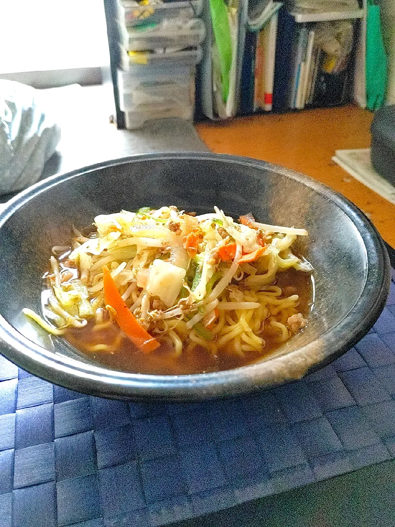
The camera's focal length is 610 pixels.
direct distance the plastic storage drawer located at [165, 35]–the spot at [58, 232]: 80.0 cm.
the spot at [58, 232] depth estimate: 112.5 cm.
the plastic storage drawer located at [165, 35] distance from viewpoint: 166.6 cm.
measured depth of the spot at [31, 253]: 106.1 cm.
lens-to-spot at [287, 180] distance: 113.1 cm.
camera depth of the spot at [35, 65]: 222.8 cm.
